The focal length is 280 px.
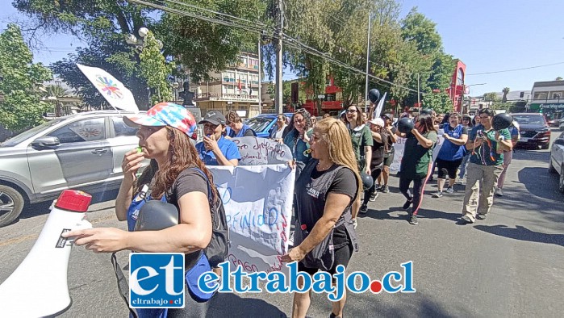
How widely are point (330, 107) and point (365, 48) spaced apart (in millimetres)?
17028

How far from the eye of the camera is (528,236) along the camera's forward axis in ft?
13.4

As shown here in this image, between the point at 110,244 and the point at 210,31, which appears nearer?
the point at 110,244

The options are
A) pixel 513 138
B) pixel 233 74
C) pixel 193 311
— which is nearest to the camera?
pixel 193 311

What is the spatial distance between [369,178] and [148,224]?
9.47 ft

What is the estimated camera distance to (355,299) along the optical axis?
106 inches

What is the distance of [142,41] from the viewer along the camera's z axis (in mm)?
12242

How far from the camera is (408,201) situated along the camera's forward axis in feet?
16.3

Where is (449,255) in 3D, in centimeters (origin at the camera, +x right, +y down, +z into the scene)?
(212, 122, 353)

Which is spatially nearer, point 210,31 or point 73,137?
point 73,137

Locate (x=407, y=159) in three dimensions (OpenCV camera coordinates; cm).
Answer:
(202, 1, 450)

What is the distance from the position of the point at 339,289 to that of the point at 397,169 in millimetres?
5994

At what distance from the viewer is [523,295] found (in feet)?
8.94

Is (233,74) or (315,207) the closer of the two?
(315,207)

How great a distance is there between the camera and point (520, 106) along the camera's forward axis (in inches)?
2963

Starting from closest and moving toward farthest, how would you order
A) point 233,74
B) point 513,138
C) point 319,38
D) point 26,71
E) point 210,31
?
point 513,138, point 26,71, point 210,31, point 319,38, point 233,74

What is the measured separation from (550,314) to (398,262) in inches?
52.4

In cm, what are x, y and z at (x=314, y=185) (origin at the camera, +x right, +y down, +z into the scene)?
(22, 18, 191)

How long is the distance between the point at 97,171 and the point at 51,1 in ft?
52.7

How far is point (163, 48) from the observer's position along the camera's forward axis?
17141 millimetres

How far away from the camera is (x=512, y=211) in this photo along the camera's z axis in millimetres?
5121

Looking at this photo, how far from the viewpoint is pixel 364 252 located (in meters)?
3.64

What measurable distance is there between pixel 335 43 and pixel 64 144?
24161 millimetres
